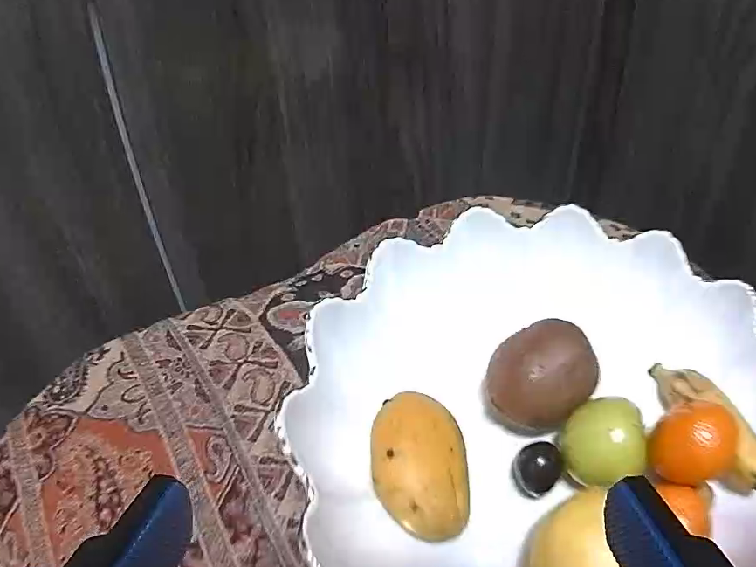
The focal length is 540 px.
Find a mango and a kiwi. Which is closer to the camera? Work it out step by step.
Mango: pixel (420, 465), depth ≈ 24.0 cm
Kiwi: pixel (540, 372), depth ≈ 26.5 cm
Compare the depths: 24.0 < 26.5
Closer: mango
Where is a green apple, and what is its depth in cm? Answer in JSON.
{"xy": [605, 440], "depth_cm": 23.9}
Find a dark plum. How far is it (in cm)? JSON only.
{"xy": [537, 468], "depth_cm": 25.3}
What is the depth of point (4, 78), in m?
0.229
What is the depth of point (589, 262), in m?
0.326
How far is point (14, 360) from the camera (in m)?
0.351
